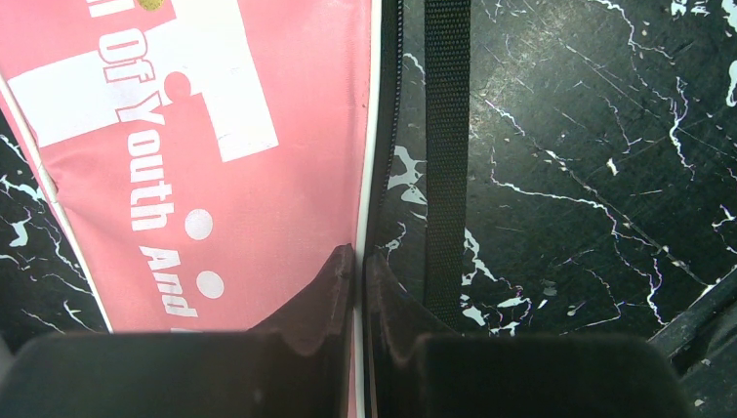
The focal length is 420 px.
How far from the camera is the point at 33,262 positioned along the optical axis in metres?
0.218

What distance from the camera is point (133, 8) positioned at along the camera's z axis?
0.512ft

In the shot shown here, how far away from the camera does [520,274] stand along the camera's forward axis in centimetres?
21.7

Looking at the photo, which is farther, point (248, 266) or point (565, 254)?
point (565, 254)

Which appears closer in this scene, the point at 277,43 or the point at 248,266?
the point at 277,43

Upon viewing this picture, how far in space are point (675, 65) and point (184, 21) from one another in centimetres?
20.2

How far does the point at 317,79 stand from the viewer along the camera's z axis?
15.6cm

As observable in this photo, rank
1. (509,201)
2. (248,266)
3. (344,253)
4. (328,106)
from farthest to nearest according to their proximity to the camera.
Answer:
(509,201)
(248,266)
(328,106)
(344,253)

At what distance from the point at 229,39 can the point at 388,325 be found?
0.127m

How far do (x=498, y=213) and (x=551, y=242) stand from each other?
0.105 ft

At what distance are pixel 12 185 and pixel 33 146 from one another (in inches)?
1.77

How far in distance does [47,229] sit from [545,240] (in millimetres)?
251

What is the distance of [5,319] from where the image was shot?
0.760ft

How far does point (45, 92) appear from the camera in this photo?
0.169 metres

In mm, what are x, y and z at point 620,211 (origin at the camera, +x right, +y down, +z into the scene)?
(122, 1, 204)

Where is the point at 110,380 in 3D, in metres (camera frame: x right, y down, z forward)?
(-0.019, 0.013, 0.031)

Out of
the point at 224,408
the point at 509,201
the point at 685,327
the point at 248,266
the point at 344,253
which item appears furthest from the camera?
the point at 685,327

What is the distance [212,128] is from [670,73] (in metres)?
0.194

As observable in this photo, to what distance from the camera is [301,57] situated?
15.5 centimetres

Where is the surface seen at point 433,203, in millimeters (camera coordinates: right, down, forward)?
(31, -3, 204)

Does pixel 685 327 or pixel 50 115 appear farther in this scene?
pixel 685 327

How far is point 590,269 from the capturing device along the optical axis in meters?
0.216

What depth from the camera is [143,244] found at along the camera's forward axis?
183mm
